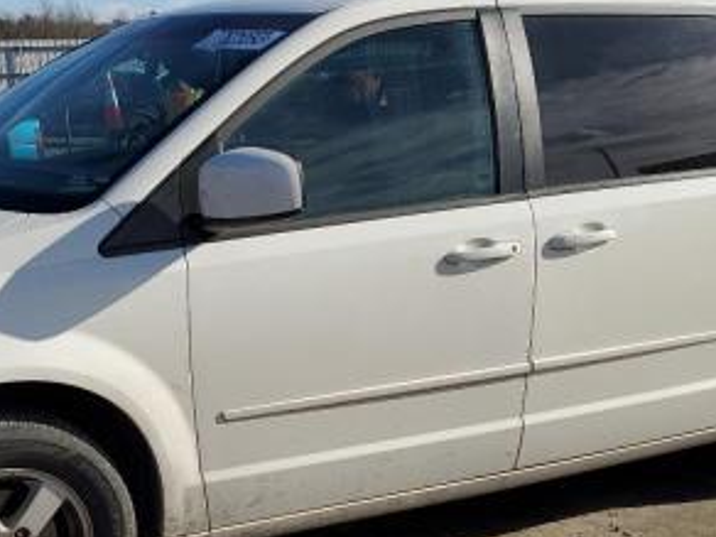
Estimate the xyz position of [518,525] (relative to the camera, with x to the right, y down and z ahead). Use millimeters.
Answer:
(573, 922, 4624)

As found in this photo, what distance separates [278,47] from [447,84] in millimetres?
574

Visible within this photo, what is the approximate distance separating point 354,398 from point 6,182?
120 centimetres

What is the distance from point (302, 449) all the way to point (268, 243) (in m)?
0.60

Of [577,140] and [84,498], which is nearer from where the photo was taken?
[84,498]

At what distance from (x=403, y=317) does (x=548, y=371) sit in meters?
0.60

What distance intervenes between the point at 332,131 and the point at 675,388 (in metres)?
1.57

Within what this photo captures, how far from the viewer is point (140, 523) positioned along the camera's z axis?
11.6 feet

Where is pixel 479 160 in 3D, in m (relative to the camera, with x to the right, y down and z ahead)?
(0.36, -0.32, 3.97)

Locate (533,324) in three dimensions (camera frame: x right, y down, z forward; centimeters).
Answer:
(54, 18, 401)

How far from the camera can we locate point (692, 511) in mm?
4831

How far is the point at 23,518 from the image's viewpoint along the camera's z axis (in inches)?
127

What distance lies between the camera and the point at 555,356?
409cm

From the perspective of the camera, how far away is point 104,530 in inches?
132

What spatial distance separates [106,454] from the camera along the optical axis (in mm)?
3430

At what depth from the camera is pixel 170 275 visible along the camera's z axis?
11.1 feet

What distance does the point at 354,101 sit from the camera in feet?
12.4

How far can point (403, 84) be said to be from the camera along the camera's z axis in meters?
3.89

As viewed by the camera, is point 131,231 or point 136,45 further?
point 136,45

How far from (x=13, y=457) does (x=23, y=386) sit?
184mm

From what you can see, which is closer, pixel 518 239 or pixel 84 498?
pixel 84 498
